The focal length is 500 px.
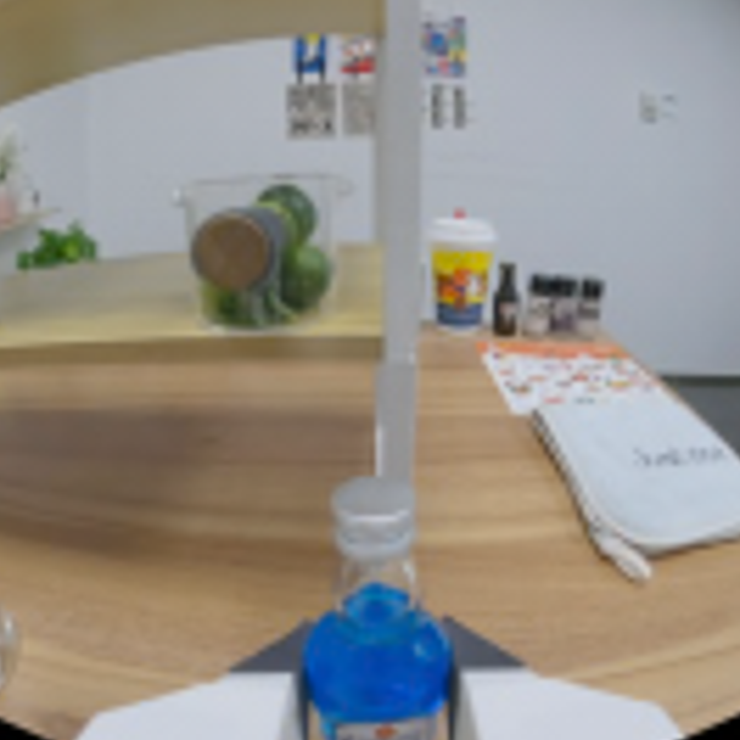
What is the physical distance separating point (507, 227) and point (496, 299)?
1462 millimetres

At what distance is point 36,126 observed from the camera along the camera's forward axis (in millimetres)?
1351

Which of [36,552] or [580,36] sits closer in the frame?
[36,552]

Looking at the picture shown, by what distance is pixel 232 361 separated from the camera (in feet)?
0.576

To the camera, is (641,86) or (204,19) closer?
(204,19)

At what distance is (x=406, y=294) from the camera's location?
0.160 meters

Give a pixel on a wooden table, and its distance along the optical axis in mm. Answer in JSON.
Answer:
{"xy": [159, 529], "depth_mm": 297}

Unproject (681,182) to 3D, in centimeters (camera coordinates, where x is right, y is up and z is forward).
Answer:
(145.3, 89.7, 182.6)

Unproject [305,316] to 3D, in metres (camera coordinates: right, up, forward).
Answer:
(-0.024, 0.020, 0.181)

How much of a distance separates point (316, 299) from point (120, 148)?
83.53 inches

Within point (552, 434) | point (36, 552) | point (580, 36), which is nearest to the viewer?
point (36, 552)

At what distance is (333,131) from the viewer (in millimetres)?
1786

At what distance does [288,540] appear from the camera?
29.4 centimetres

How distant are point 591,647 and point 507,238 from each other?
1.943 metres

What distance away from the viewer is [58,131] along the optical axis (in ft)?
4.960

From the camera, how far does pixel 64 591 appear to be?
9.26 inches

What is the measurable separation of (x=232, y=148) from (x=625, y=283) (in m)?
1.819

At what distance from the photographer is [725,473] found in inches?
12.42
